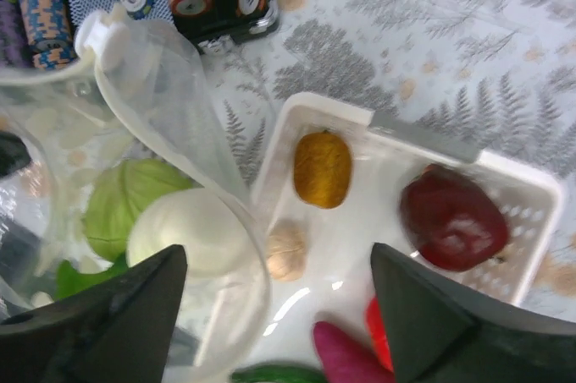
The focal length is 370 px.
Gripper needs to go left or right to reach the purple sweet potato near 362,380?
Right
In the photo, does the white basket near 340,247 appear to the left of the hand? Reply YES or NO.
NO
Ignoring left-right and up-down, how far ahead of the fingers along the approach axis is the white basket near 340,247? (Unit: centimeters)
11.6 centimeters
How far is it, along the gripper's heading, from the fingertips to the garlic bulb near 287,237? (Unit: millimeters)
108 millimeters
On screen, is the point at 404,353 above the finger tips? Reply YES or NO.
NO
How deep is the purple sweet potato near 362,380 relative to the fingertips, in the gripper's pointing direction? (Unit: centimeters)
0.6 centimeters
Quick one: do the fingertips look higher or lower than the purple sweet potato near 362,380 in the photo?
Higher
